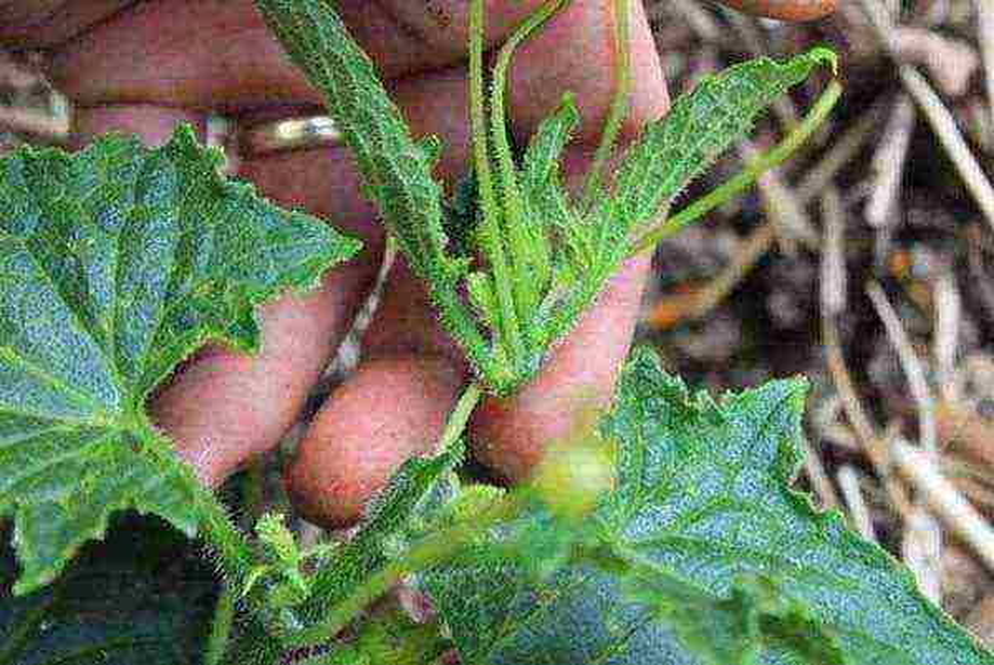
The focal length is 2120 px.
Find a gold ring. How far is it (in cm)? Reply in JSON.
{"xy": [290, 135], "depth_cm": 37.2}
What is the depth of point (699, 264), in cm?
47.5
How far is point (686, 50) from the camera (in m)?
0.472
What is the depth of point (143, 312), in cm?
29.7
